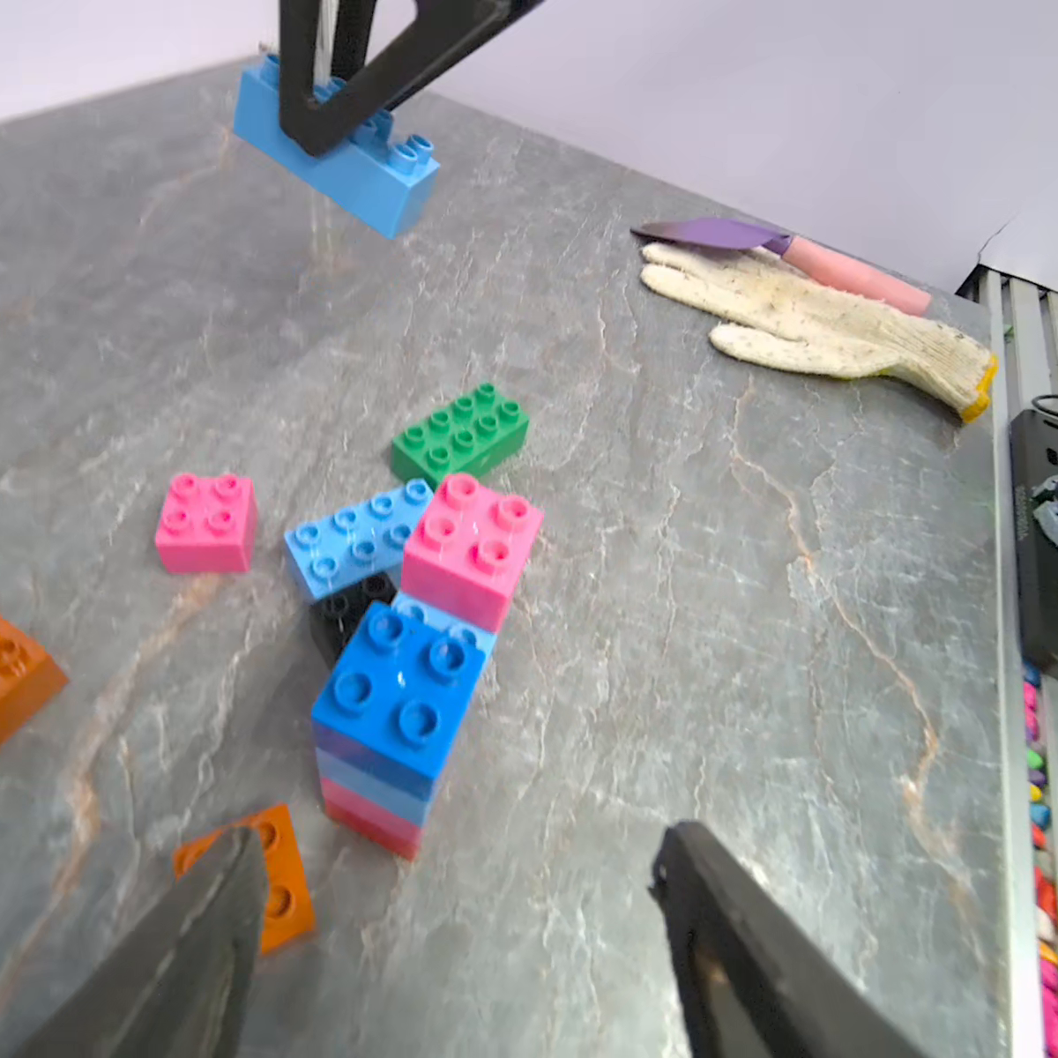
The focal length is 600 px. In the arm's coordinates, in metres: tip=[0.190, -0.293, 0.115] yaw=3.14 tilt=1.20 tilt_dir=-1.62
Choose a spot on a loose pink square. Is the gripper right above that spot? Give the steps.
Loose pink square: pixel (205, 523)
Spot straight below the gripper: (414, 960)
Offset right in the picture ≈ -0.087 m
Offset up in the picture ≈ 0.128 m
Picture right, in the arm's axes = (cos(yaw), sin(yaw)) = (cos(3.14), sin(3.14)) = (-1.000, 0.002)
Picture up, in the arm's axes = (-sin(yaw), cos(yaw)) = (-0.002, -1.000)
Move = offset right × picture right + offset up × picture up = -0.087 × (-1.000, 0.002) + 0.128 × (-0.002, -1.000) = (0.087, -0.128) m
Goal = tip + move = (0.190, -0.293) + (0.087, -0.128) = (0.277, -0.421) m
Distance to move = √(0.087² + (-0.128)²) = 0.155 m
Lined up (within 0.02 m)? 0.155 ≥ 0.02, so no
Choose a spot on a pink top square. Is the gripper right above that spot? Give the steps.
Pink top square: pixel (473, 548)
Spot straight below the gripper: (414, 960)
Offset right in the picture ≈ 0.009 m
Offset up in the picture ≈ 0.079 m
Picture right, in the arm's axes = (cos(yaw), sin(yaw)) = (cos(3.14), sin(3.14)) = (-1.000, 0.002)
Picture up, in the arm's axes = (-sin(yaw), cos(yaw)) = (-0.002, -1.000)
Move = offset right × picture right + offset up × picture up = 0.009 × (-1.000, 0.002) + 0.079 × (-0.002, -1.000) = (-0.009, -0.079) m
Goal = tip + move = (0.190, -0.293) + (-0.009, -0.079) = (0.181, -0.372) m
Distance to move = √((-0.009)² + (-0.079)²) = 0.080 m
Lined up (within 0.02 m)? 0.080 ≥ 0.02, so no
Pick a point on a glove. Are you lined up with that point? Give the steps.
Glove: pixel (819, 323)
Spot straight below the gripper: (414, 960)
Offset right in the picture ≈ 0.263 m
Offset up in the picture ≈ 0.339 m
Picture right, in the arm's axes = (cos(yaw), sin(yaw)) = (cos(3.14), sin(3.14)) = (-1.000, 0.002)
Picture up, in the arm's axes = (-sin(yaw), cos(yaw)) = (-0.002, -1.000)
Move = offset right × picture right + offset up × picture up = 0.263 × (-1.000, 0.002) + 0.339 × (-0.002, -1.000) = (-0.264, -0.338) m
Goal = tip + move = (0.190, -0.293) + (-0.264, -0.338) = (-0.074, -0.631) m
Distance to move = √((-0.264)² + (-0.338)²) = 0.429 m
Lined up (within 0.02 m)? 0.429 ≥ 0.02, so no
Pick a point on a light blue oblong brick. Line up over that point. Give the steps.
Light blue oblong brick: pixel (341, 154)
Spot straight below the gripper: (414, 960)
Offset right in the picture ≈ -0.037 m
Offset up in the picture ≈ 0.171 m
Picture right, in the arm's axes = (cos(yaw), sin(yaw)) = (cos(3.14), sin(3.14)) = (-1.000, 0.002)
Picture up, in the arm's axes = (-sin(yaw), cos(yaw)) = (-0.002, -1.000)
Move = offset right × picture right + offset up × picture up = -0.037 × (-1.000, 0.002) + 0.171 × (-0.002, -1.000) = (0.037, -0.171) m
Goal = tip + move = (0.190, -0.293) + (0.037, -0.171) = (0.227, -0.464) m
Distance to move = √(0.037² + (-0.171)²) = 0.175 m
Lined up before the move (within 0.02 m)? 0.175 ≥ 0.02, so no
